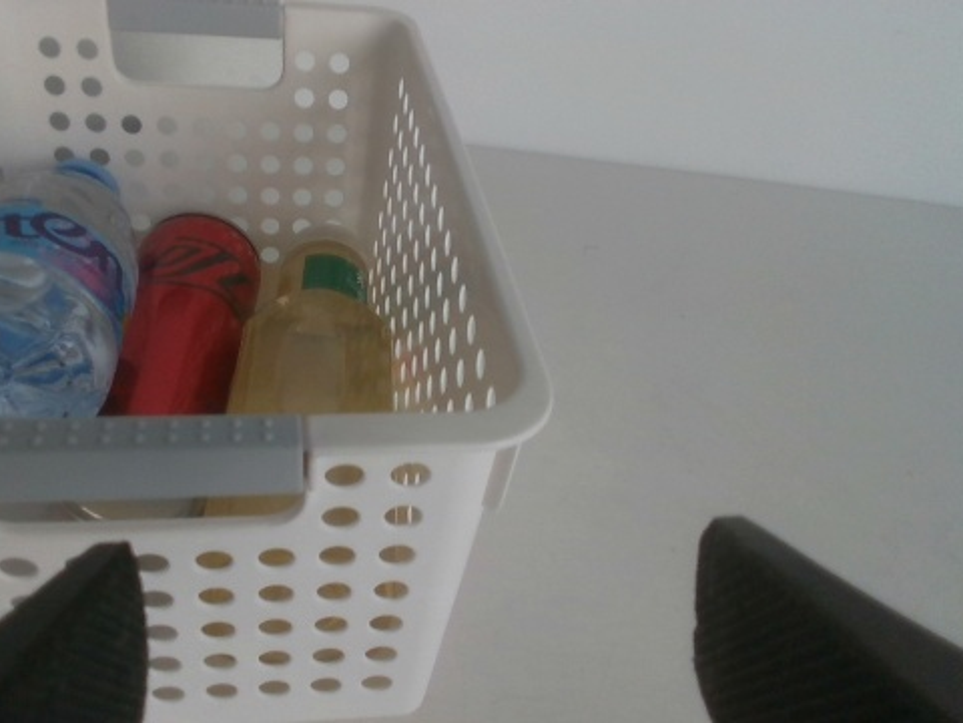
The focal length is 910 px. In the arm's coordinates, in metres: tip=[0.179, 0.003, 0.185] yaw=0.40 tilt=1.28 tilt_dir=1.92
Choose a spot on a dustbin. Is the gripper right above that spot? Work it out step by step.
Dustbin: pixel (448, 302)
Going straight down, the gripper lands: below the image
Error right in the image: about 0.020 m
Error up in the image: about 0.151 m
Image right, in the arm's axes = (cos(yaw), sin(yaw)) = (cos(0.40), sin(0.40)) = (0.921, 0.389)
Image up, in the arm's axes = (-sin(yaw), cos(yaw)) = (-0.389, 0.921)
Move = error right * image right + error up * image up = 0.020 * (0.921, 0.389) + 0.151 * (-0.389, 0.921) = (-0.040, 0.147) m
New position = tip + move = (0.179, 0.003) + (-0.040, 0.147) = (0.139, 0.150) m
Distance to move = sqrt((-0.040)^2 + 0.147^2) = 0.152 m
Lined up (within 0.02 m)? 0.152 >= 0.02, so no
